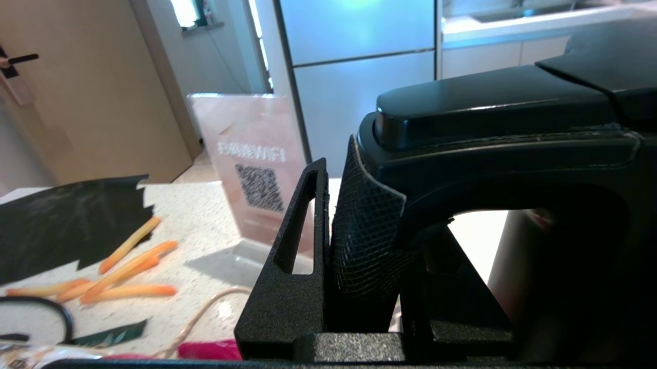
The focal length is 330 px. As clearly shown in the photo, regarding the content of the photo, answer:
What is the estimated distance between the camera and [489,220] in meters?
0.34

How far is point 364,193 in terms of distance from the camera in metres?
0.07

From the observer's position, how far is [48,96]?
1.68 metres

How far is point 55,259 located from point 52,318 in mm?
108

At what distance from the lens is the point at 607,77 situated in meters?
0.07

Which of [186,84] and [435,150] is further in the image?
[186,84]

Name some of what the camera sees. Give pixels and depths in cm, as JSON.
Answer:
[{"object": "WiFi sign", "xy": [252, 163], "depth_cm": 27.7}, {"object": "lid", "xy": [487, 102], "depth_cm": 6.3}]

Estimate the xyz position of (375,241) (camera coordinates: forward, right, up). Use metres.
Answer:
(0.073, 0.010, -0.011)

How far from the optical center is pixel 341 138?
167.0 cm

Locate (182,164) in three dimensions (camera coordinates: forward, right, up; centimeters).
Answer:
(267.1, -118.4, 20.5)

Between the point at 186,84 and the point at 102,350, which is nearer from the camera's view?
the point at 102,350

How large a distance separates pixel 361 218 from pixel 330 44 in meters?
1.48

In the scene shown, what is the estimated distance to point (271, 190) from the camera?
28.4 centimetres

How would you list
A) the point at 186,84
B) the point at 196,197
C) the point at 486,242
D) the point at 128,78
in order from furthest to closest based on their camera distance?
1. the point at 186,84
2. the point at 128,78
3. the point at 196,197
4. the point at 486,242

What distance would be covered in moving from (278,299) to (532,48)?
159.7 centimetres

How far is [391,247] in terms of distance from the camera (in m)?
0.07

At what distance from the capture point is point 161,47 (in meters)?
2.48

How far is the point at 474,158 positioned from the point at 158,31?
10.596 ft
